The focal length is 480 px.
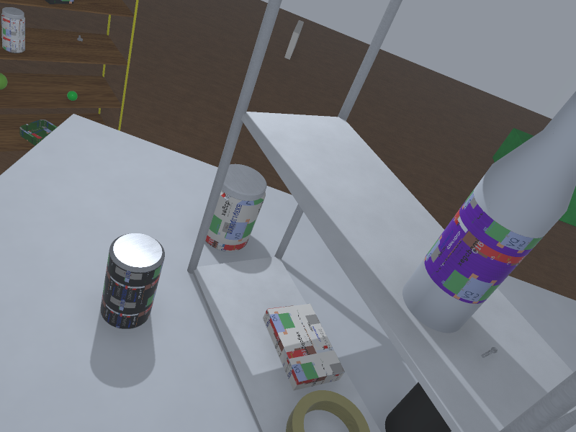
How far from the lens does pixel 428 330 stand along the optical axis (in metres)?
0.407

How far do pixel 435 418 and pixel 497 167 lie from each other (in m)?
0.372

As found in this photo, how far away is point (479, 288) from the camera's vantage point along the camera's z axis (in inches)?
14.81

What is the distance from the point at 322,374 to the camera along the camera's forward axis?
0.656 m

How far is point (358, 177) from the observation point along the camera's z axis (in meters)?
0.561

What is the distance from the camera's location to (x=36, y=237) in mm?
707

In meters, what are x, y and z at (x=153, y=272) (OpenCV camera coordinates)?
(-0.163, 0.069, 0.587)

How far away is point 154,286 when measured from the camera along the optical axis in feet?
2.012

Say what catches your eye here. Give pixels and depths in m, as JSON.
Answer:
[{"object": "can", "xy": [131, 280], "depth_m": 0.579}, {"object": "jar", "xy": [237, 208], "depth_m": 0.751}, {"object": "box", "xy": [302, 345], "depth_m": 0.682}]

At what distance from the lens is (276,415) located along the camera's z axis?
61.5cm

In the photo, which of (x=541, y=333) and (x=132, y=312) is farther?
(x=541, y=333)

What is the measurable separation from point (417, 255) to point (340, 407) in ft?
0.871

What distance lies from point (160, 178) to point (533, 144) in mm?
704

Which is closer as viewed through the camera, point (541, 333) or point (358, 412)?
point (358, 412)

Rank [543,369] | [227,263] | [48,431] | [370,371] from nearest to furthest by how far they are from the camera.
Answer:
[543,369]
[48,431]
[370,371]
[227,263]

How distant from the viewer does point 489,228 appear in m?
0.349

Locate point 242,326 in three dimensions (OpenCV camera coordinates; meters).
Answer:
(-0.067, 0.161, 0.702)

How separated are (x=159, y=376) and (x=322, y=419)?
8.63 inches
